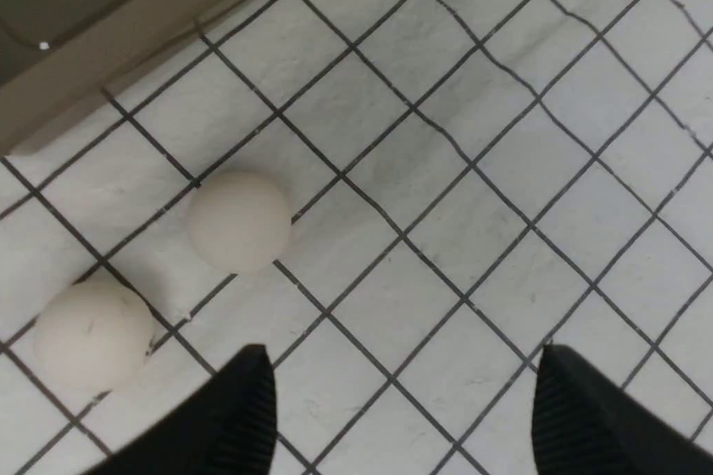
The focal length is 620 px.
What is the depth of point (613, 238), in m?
0.299
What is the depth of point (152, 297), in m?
0.256
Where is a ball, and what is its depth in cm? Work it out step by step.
Location: (239, 209)
Opposite edges: (187, 222), (290, 222)
Size in pixels = 290 - 187 = 103 px
Physical size ~ 3.9 cm
Distance = focal length * physical size / size in pixels = 620 * 3.9 / 103 = 23.5 cm
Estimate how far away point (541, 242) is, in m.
0.293
